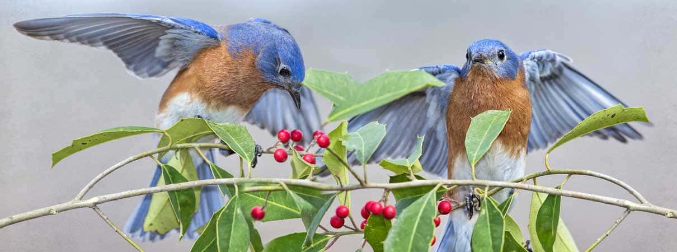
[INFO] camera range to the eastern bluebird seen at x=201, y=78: 0.479 m
